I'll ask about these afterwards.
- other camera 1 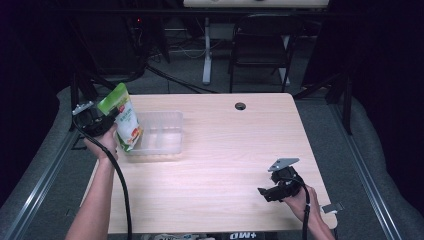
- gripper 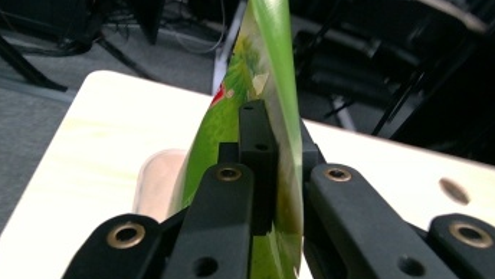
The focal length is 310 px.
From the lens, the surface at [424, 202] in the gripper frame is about 0.437 m away.
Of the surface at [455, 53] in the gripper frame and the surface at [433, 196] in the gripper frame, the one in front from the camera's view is the surface at [433, 196] in the gripper frame.
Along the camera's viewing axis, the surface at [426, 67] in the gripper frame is 1.288 m out.
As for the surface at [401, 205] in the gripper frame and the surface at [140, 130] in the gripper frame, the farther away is the surface at [401, 205] in the gripper frame.
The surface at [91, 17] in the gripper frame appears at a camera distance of 1.309 m.
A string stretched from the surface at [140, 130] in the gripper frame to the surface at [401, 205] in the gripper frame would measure 0.344 m.
